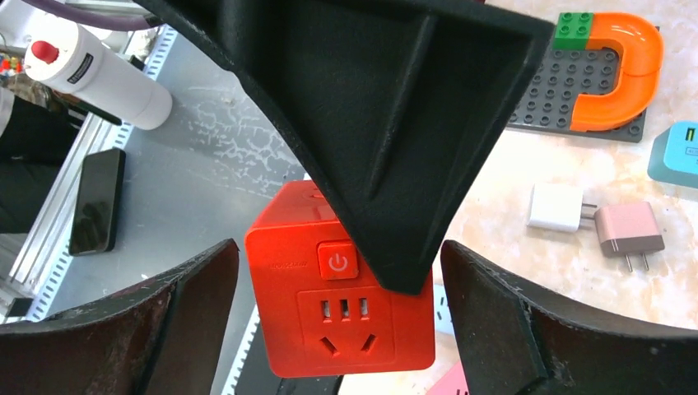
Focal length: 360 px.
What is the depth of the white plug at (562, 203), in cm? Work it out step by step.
True size: about 4.4 cm
Opposite edges: (558, 231), (565, 185)
Size in the image = sqrt((565 - 558)^2 + (231 - 185)^2) = 47 px
Depth = focal length * true size / size in the image = 360 * 4.4 / 47 = 33.7 cm
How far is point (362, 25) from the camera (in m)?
0.081
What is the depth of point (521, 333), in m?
0.082
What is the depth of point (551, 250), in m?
0.354
